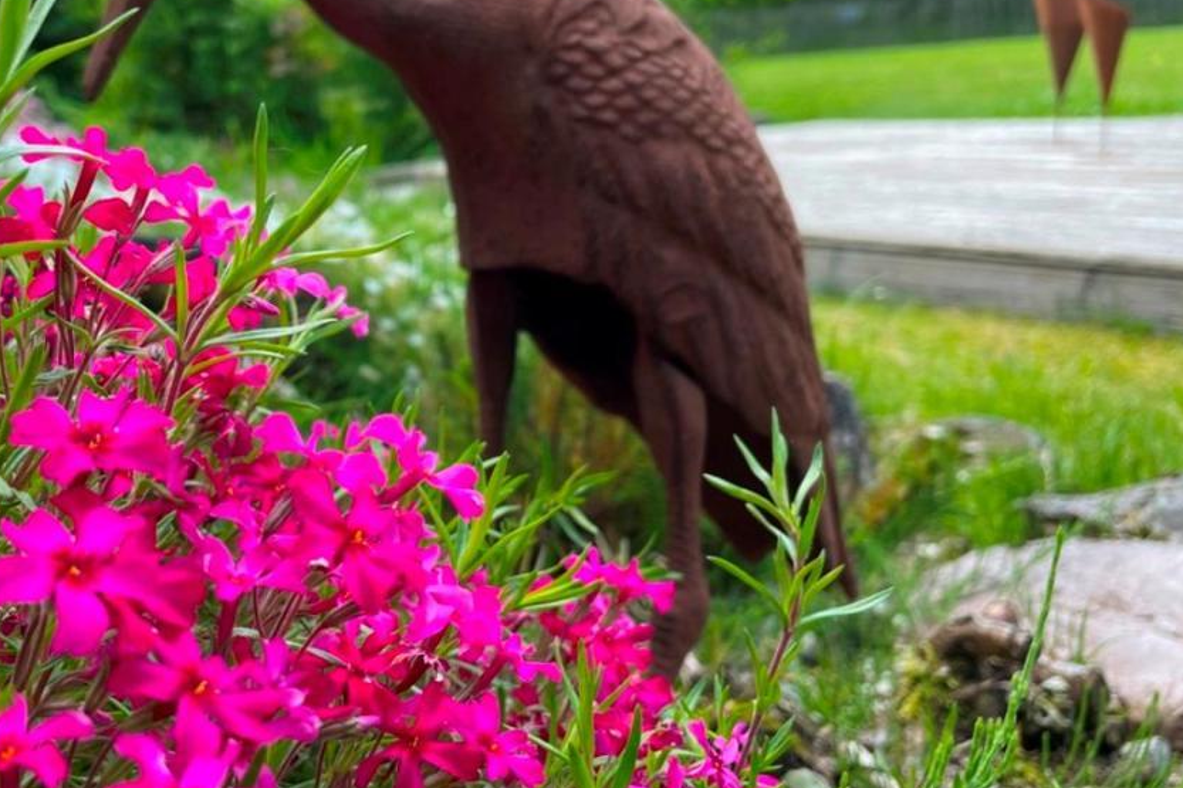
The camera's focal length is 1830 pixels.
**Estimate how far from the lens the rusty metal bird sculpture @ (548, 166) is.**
37.0in

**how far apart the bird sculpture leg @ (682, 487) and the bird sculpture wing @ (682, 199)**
5.9in

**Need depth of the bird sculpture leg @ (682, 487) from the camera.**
37.5in

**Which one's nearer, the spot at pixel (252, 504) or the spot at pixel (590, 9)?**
the spot at pixel (252, 504)

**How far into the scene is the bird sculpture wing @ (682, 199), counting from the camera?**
37.2in

